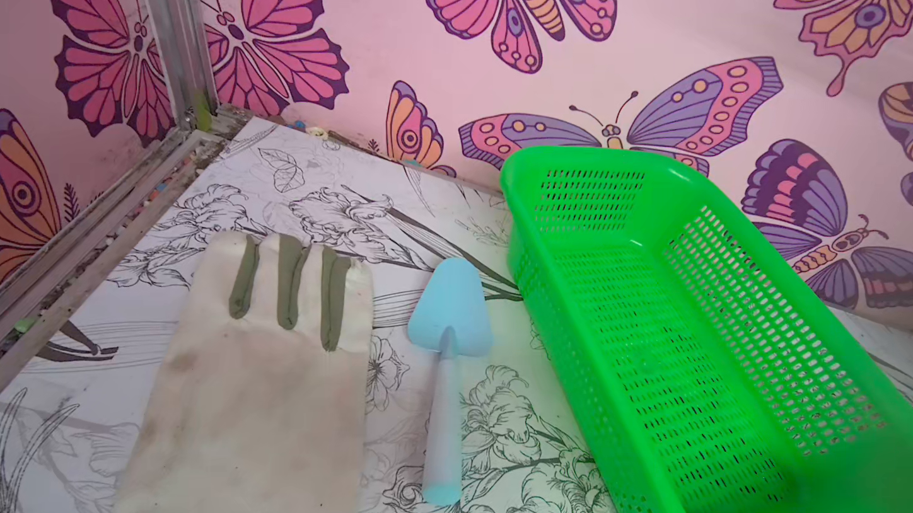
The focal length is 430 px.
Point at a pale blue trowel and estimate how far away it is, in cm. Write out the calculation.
Pixel: (447, 324)
Endpoints: (443, 261), (461, 460)
Span in the image = sqrt((461 - 443)**2 + (460 - 261)**2) = 200 px
Physical span ~ 16.8 cm
Distance from the camera = focal length * physical span / span in the image = 430 * 16.8 / 200 = 36.1 cm
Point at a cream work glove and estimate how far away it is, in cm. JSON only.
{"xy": [250, 435], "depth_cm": 27.2}
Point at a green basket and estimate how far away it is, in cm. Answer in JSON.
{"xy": [742, 419], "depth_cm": 40.7}
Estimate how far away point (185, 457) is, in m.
0.254
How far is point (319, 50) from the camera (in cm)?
44.7
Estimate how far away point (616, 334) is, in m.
0.424
